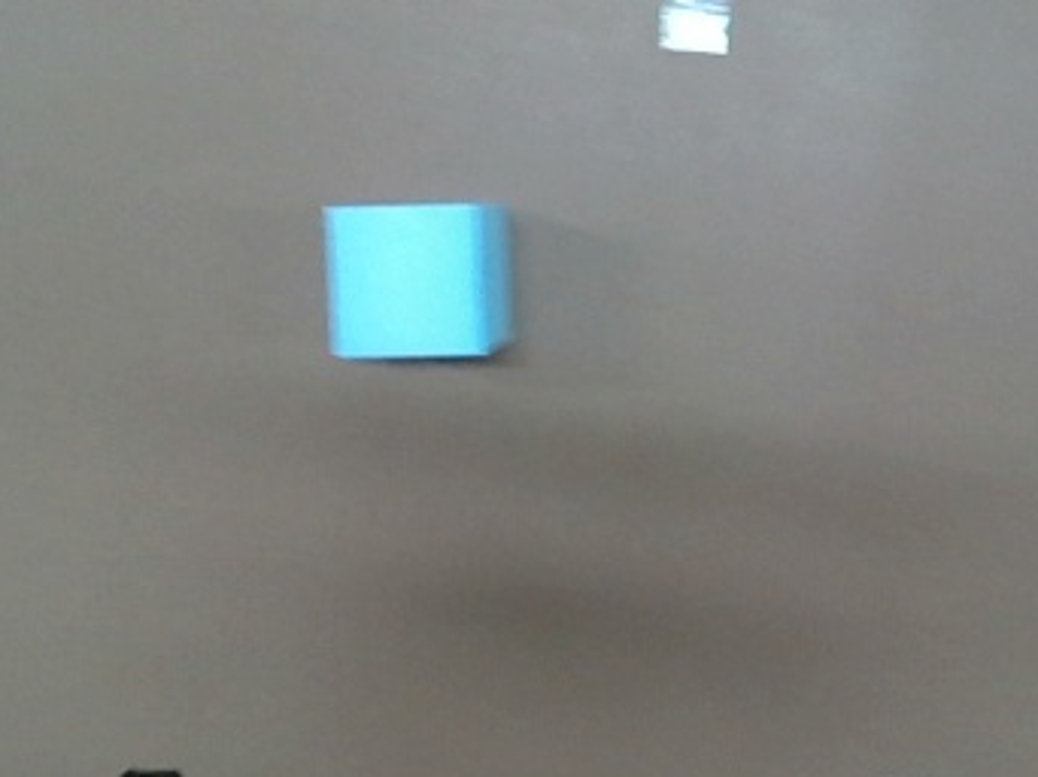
The blue block at (414, 274) lies at roughly 46.4 centimeters from the camera.
The blue block at (414, 274) is approximately 7.4 centimeters in width.
